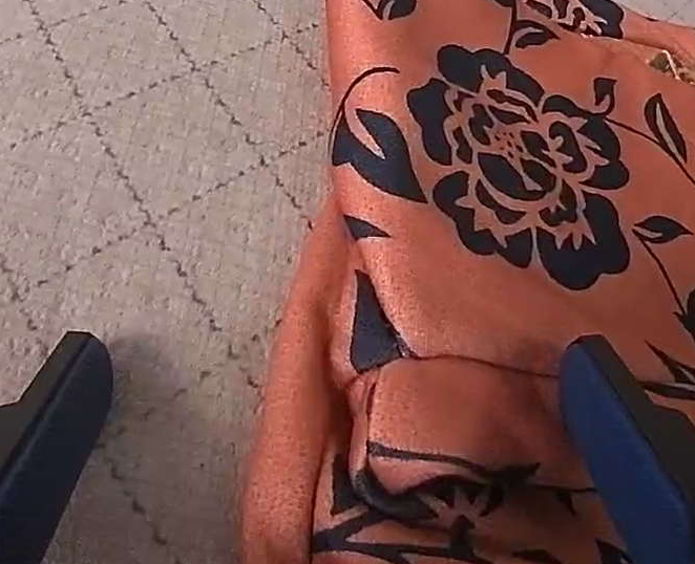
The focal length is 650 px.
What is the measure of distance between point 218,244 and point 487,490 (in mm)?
77

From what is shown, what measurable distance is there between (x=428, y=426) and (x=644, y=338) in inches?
2.49

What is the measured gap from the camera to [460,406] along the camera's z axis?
0.373 feet

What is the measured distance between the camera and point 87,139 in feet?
0.465

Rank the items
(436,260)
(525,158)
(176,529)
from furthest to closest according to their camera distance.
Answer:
1. (525,158)
2. (436,260)
3. (176,529)

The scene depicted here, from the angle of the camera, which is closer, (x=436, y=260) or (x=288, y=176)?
(x=436, y=260)

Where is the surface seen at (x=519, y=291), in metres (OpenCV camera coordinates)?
(0.036, 0.003, 0.133)

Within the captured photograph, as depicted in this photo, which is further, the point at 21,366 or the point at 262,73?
the point at 262,73

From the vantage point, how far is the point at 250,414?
0.408 feet

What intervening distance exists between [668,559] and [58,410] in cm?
8.9

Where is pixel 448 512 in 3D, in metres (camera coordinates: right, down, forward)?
(0.018, 0.041, 0.108)

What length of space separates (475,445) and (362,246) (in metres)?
0.046

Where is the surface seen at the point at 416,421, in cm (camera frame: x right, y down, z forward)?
(1.2, 2.4, 10.9)

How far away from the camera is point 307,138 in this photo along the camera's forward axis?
166mm

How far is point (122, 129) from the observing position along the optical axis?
147mm

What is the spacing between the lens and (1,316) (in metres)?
0.115

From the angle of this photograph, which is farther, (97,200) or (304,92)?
(304,92)

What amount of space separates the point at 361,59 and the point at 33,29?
3.60 inches

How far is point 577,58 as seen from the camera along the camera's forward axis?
0.198 meters

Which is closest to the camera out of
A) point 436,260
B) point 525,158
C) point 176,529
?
point 176,529

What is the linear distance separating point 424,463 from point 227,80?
0.376 feet

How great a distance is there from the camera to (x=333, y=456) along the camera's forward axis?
0.369ft

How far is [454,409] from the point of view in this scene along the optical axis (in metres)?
0.113
